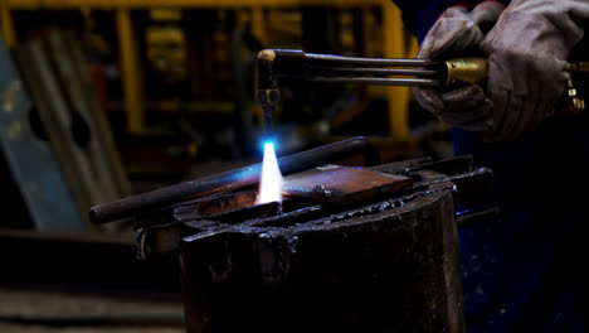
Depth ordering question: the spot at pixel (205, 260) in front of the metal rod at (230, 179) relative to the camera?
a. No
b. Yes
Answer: b
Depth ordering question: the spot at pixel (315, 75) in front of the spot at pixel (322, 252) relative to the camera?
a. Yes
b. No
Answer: b
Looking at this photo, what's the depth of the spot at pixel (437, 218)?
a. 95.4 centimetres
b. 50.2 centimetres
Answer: a
